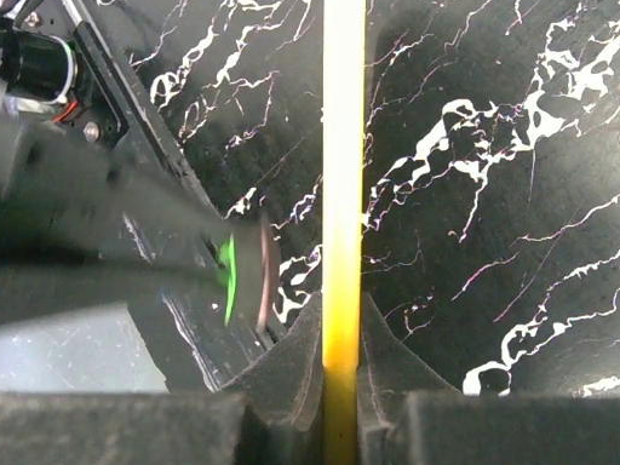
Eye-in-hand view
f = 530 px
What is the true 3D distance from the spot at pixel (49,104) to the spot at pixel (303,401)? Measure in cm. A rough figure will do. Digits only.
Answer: 54
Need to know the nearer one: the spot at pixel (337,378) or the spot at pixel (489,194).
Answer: spot at pixel (337,378)
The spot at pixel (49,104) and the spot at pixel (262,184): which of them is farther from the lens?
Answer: spot at pixel (49,104)
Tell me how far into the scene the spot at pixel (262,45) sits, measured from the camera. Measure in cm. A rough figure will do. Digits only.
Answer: 41
